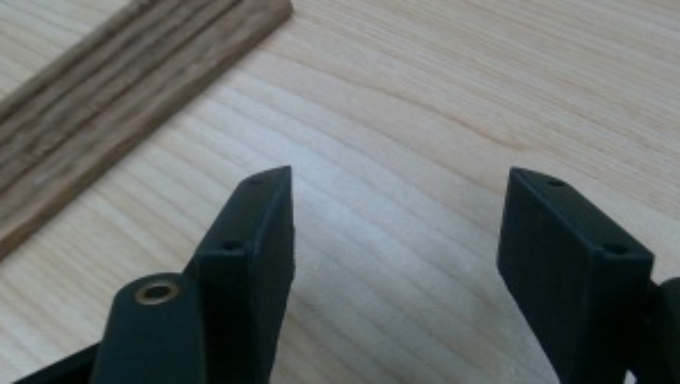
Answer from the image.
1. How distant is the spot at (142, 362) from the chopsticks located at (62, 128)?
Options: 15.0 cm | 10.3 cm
10.3 cm
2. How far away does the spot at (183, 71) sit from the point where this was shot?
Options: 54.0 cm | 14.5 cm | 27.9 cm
14.5 cm
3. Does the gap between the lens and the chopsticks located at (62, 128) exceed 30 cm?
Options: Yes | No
No
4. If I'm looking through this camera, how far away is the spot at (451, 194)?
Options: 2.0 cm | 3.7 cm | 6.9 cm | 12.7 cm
12.7 cm
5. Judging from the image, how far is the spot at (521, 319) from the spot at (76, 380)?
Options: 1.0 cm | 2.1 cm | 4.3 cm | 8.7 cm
8.7 cm
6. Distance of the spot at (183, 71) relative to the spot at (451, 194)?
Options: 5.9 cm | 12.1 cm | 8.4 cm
8.4 cm
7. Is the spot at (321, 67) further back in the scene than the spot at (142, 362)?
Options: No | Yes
Yes
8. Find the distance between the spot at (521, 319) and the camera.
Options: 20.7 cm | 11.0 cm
11.0 cm
